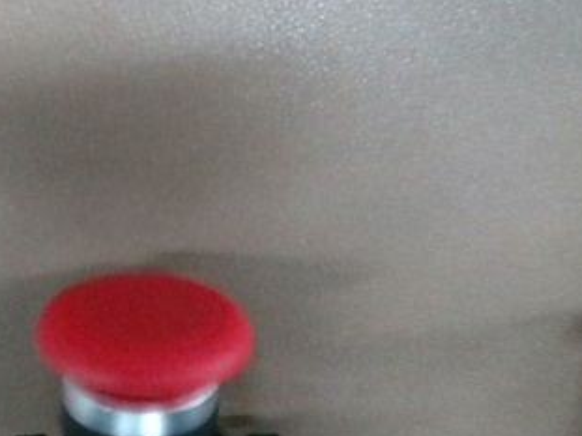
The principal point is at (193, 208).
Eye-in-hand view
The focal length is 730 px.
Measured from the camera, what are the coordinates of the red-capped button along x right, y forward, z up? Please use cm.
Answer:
(-0.9, 12.3, -2.2)
